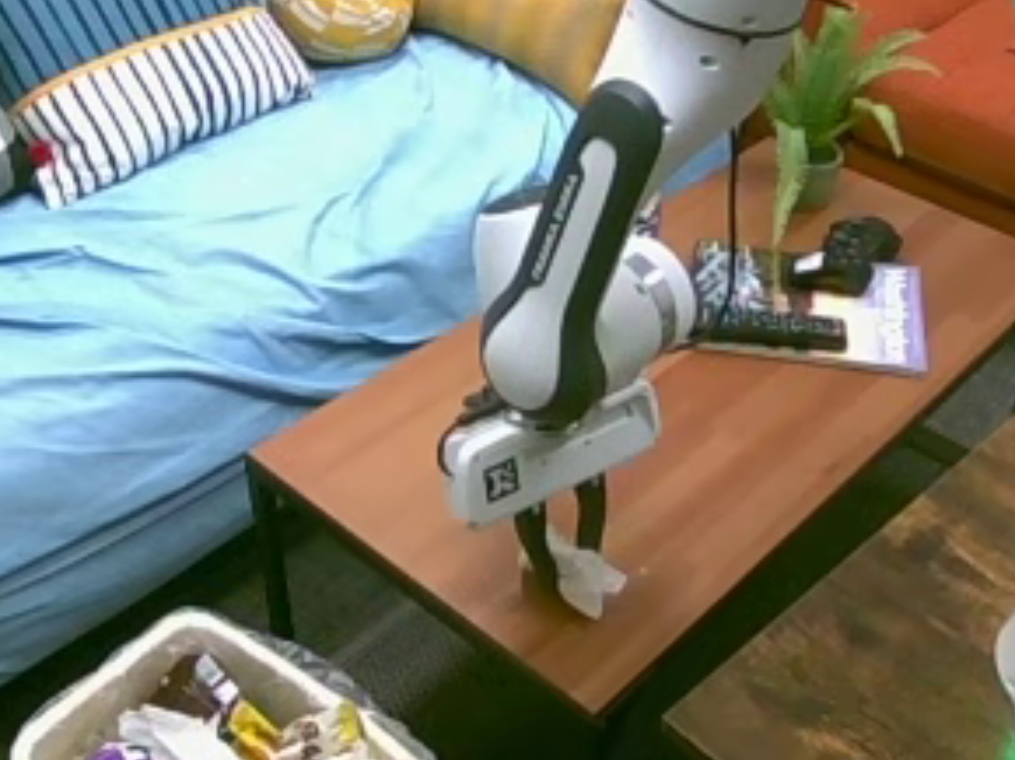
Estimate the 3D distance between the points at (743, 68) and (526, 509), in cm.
43.4
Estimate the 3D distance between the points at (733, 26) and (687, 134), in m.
0.073
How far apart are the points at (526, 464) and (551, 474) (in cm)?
2.8
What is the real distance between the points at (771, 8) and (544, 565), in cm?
52.4
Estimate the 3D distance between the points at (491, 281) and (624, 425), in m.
0.193
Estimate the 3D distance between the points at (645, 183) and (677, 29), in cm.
9.7
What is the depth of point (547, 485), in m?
1.135
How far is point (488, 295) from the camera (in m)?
1.069
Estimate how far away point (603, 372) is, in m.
0.944
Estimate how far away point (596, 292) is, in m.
0.917
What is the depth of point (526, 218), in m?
1.040
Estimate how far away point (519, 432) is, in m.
1.106
